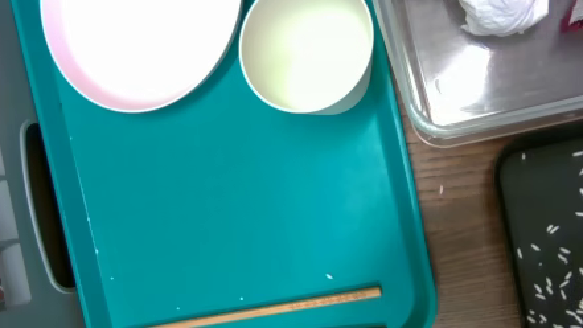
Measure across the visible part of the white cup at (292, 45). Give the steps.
Actual span ≈ 7.5 cm
Opposite edges: (239, 45), (372, 45)
Span in pixels = 372 - 239 = 133 px
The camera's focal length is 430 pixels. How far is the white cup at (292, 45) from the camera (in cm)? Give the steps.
Depth = focal length * actual span / span in pixels = 430 * 7.5 / 133 = 24.2 cm
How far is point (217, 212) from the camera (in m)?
0.353
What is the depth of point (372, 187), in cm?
31.8
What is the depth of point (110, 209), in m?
0.382
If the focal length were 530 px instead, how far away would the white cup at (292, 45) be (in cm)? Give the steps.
Depth = focal length * actual span / span in pixels = 530 * 7.5 / 133 = 29.9 cm
